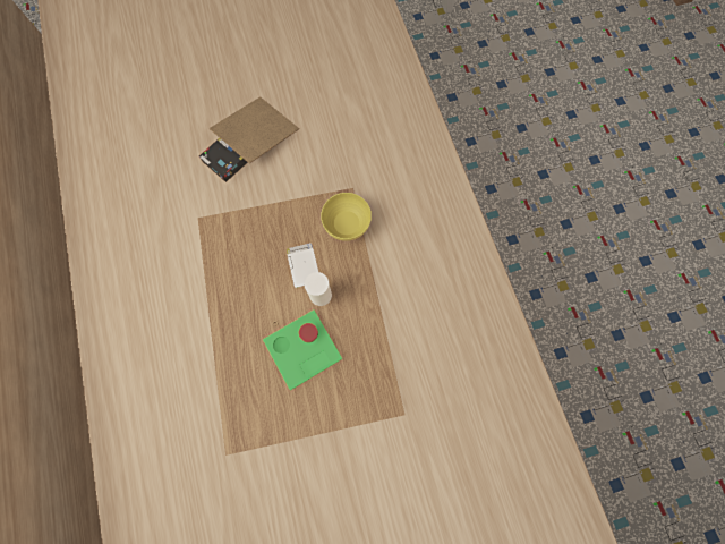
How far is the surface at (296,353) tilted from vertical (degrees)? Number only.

89

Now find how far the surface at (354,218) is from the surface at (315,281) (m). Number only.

0.198

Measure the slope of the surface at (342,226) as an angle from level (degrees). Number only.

1

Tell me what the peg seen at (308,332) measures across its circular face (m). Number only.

0.037

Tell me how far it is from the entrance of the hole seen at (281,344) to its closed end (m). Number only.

0.007

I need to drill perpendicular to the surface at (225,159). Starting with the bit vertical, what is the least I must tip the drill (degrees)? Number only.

0

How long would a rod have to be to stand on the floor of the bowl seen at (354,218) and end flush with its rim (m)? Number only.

0.039

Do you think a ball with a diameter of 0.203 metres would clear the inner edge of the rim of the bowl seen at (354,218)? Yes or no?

No

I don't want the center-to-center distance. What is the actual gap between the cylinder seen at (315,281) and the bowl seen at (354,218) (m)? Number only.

0.092

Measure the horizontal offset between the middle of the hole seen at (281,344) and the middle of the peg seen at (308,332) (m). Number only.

0.057

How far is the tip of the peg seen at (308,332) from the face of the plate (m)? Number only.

0.013

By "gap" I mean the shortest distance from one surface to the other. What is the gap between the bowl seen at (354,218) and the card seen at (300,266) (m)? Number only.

0.044

